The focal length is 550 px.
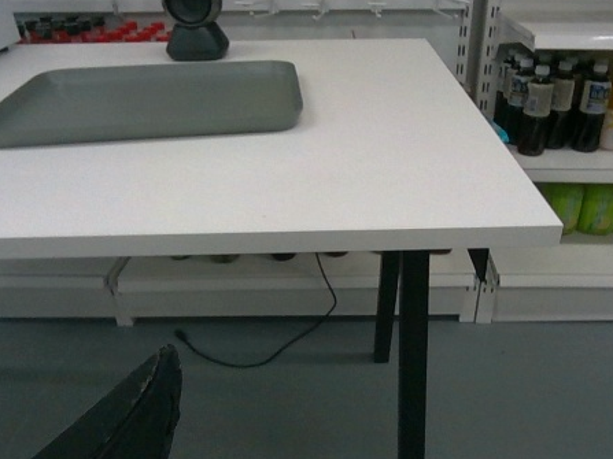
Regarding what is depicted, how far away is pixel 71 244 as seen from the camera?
0.44 meters

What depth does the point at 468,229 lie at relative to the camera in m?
0.43

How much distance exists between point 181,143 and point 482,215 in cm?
32.8

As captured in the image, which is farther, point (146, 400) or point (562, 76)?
point (562, 76)

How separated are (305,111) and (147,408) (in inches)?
24.20

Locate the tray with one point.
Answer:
(139, 100)

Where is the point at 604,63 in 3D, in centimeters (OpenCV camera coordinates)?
(69.4, -38.9, 122.4)

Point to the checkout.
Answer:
(317, 182)

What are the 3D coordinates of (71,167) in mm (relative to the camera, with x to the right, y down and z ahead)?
(-227, -60, 554)

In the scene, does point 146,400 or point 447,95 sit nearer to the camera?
point 146,400

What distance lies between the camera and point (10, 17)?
1.01 meters

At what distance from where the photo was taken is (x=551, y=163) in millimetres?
1249

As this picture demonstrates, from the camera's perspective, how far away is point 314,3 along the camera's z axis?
1.41 m

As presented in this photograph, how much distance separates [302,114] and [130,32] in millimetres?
919

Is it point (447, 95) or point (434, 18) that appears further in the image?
point (434, 18)

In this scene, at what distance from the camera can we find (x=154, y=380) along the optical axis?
0.293ft

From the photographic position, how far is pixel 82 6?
146.7cm

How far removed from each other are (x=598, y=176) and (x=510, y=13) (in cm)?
48.0

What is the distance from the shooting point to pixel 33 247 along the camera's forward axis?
1.450 feet
